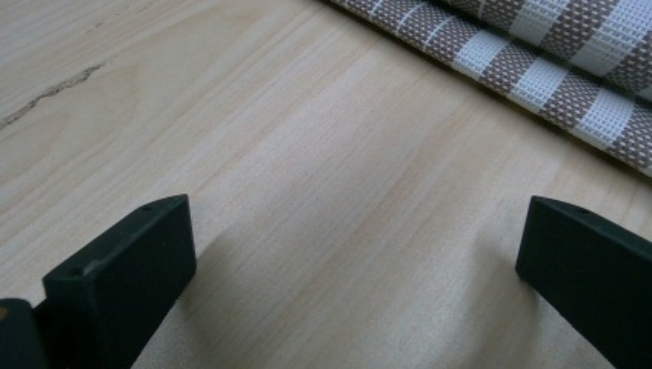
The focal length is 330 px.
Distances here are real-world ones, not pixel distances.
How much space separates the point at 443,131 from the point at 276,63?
0.070 metres

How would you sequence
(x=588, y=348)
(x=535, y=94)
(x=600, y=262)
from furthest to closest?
(x=535, y=94), (x=588, y=348), (x=600, y=262)

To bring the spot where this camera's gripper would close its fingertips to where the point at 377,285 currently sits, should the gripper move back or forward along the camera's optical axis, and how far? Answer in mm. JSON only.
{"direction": "back", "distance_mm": 18}

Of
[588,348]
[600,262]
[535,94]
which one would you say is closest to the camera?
[600,262]

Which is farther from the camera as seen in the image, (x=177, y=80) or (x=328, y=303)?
(x=177, y=80)

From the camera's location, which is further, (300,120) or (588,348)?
(300,120)

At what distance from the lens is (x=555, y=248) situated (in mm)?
75

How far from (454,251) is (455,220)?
1.0 centimetres

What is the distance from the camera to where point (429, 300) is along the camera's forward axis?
9.4 centimetres

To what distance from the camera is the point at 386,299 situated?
0.309 ft

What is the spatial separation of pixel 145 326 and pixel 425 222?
0.079 meters

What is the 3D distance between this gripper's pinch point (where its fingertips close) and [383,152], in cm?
2.1

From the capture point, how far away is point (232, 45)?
0.137 metres

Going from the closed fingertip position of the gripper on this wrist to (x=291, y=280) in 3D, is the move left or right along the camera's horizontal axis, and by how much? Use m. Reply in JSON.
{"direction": "left", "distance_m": 0.020}

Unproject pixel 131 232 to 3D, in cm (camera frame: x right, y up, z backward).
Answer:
(-3.7, -0.9, -6.2)

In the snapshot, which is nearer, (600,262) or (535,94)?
(600,262)

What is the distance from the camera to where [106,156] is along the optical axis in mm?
114

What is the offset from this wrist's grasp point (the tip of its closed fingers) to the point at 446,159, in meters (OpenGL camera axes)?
(0.032, 0.016, 0.000)

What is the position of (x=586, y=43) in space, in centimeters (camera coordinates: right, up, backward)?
(8.3, 4.5, -10.5)

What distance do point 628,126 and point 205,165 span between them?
13.7cm

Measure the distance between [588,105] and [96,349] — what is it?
145 millimetres

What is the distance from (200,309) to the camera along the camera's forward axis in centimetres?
9.3

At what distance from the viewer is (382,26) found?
13.5 cm

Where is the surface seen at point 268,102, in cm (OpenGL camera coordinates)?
(-2.2, 3.1, -12.4)

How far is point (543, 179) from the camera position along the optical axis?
111mm

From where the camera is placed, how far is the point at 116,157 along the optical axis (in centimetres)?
11.4

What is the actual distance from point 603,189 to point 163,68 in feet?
0.540
